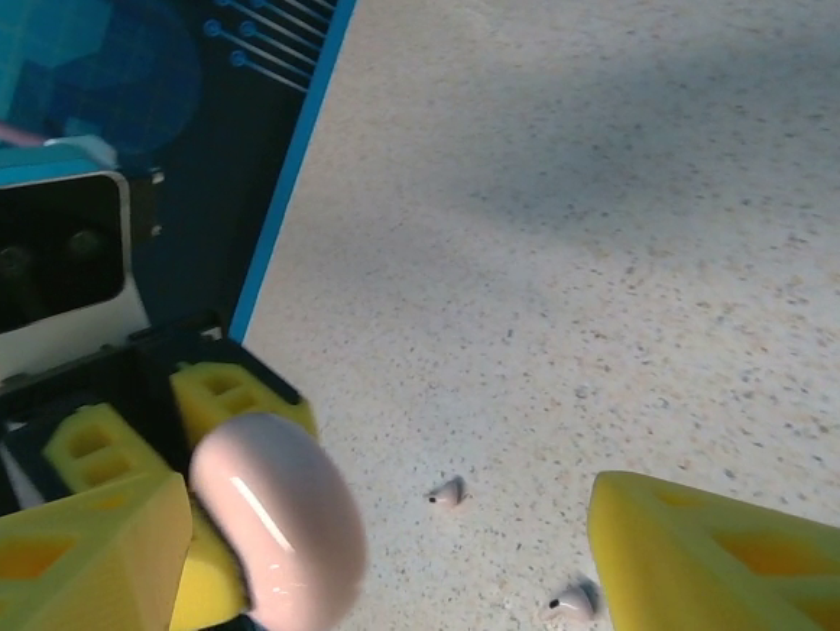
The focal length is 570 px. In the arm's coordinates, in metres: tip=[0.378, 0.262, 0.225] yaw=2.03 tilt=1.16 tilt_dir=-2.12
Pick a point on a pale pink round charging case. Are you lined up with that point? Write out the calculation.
Pale pink round charging case: pixel (278, 517)
Going straight down, the gripper lands at: (821, 522)
Error right in the picture ≈ -0.028 m
Error up in the picture ≈ -0.002 m
Picture right, in the arm's axes = (cos(yaw), sin(yaw)) = (cos(2.03), sin(2.03)) = (-0.443, 0.896)
Picture up, in the arm's axes = (-sin(yaw), cos(yaw)) = (-0.896, -0.443)
Move = error right * picture right + error up * picture up = -0.028 * (-0.443, 0.896) + (-0.002) * (-0.896, -0.443) = (0.014, -0.024) m
Target = tip + move = (0.378, 0.262) + (0.014, -0.024) = (0.392, 0.238) m
Length of the move = sqrt(0.014^2 + (-0.024)^2) = 0.028 m
Lined up (within 0.02 m)? 0.028 >= 0.02, so no
